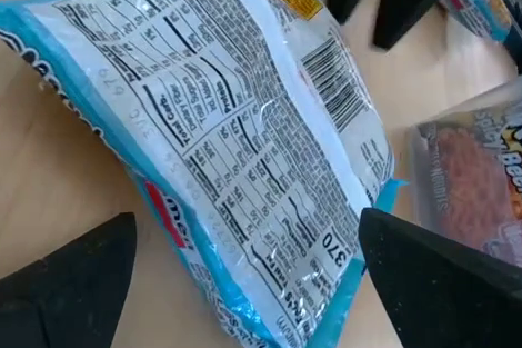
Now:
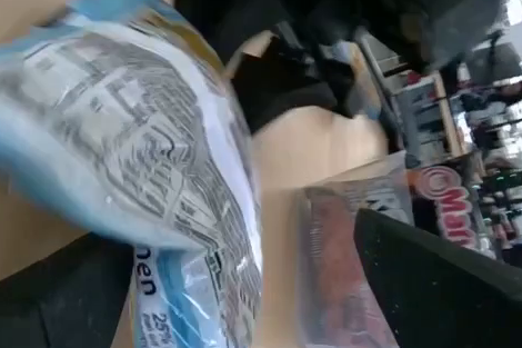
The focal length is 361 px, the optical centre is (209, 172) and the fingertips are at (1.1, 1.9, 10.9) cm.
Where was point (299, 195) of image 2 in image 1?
[412, 133]
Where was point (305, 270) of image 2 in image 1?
[428, 218]
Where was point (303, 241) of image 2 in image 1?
[422, 186]
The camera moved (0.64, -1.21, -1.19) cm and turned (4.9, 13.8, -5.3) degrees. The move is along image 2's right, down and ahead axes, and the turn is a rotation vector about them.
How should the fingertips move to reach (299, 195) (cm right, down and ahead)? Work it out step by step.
Same point in image 1: (412, 133)
Lens distortion: small
With the camera's turn undone = (412, 133) rotated by (-4.9, -13.8, 5.3) degrees = (310, 180)
Parallax in y = 180 − 195 = -15 px
Pixels from centre = 180 − 172 = 8 px
Depth = (focal length × move down − pixels from centre × move ahead) ÷ parallax = (361 × (-1.21) − 8 × (-1.19)) ÷ (-15) = (-436.81 − (-9.52)) ÷ (-15) = -427.29 ÷ (-15) = 28.5 cm
Right of the camera = (x − centre x) × depth ÷ focal length = (299 − 209) × 28.5 ÷ 361 = 7.1 cm
Down from the camera = (y − centre y) × depth ÷ focal length = (195 − 172) × 28.5 ÷ 361 = 1.8 cm
From the fingertips = (right, down, depth) − fingertips = (7.1, 1.8, 28.5) − (1.1, 1.9, 10.9) = (6.0, -0.1, 17.6) cm
Between the fingers? no
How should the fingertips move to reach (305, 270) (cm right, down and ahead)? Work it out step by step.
Same point in image 1: (428, 218)
Lens distortion: small
With the camera's turn undone = (428, 218) rotated by (-4.9, -13.8, 5.3) degrees = (319, 258)
Parallax in x = 319 − 305 = 14 px
Pixels from centre = 319 − 209 = 110 px
Depth = (focal length × move right − pixels from centre × move ahead) ÷ parallax = (361 × 0.64 − 110 × (-1.19)) ÷ 14 = (231.04 − (-130.9)) ÷ 14 = 361.94 ÷ 14 = 25.9 cm
Right of the camera = (x − centre x) × depth ÷ focal length = (305 − 209) × 25.9 ÷ 361 = 6.9 cm
Down from the camera = (y − centre y) × depth ÷ focal length = (270 − 172) × 25.9 ÷ 361 = 7.0 cm
From the fingertips = (right, down, depth) − fingertips = (6.9, 7.0, 25.9) − (1.1, 1.9, 10.9) = (5.8, 5.1, 15.0) cm
Between the fingers? no
